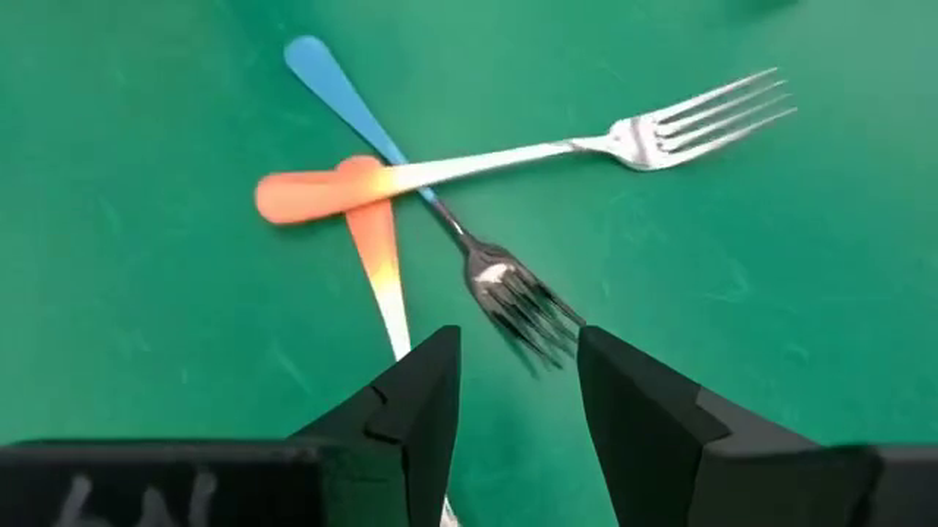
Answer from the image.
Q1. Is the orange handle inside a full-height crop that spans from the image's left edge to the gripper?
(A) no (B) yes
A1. B

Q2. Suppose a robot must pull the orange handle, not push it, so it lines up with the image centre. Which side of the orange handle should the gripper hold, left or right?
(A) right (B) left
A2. A

